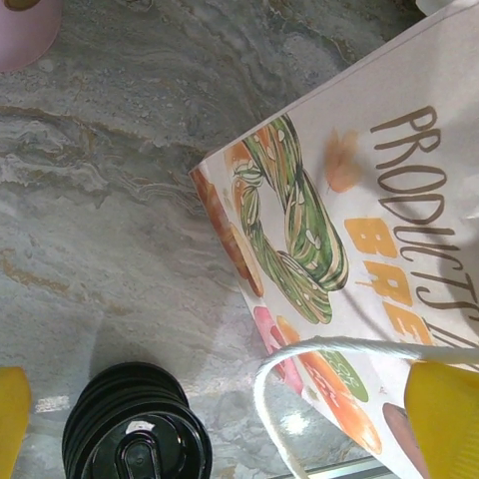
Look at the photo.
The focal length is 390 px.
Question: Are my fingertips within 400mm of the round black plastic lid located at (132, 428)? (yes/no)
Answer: yes

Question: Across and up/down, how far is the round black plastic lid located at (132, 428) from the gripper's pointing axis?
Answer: 52mm left, 147mm down

